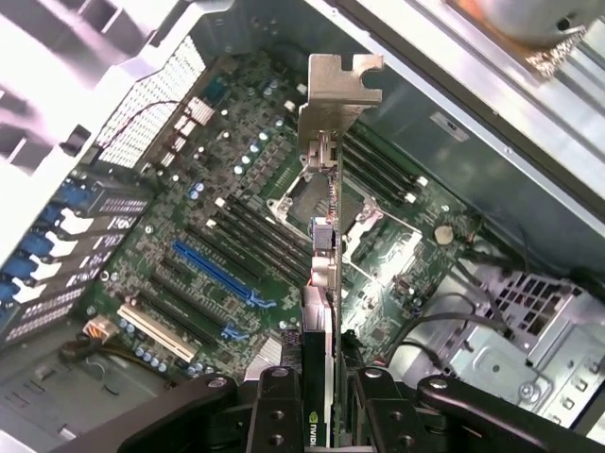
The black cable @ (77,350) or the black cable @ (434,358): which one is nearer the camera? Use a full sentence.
Of the black cable @ (77,350) and the black cable @ (434,358), the shallower in depth is the black cable @ (77,350).
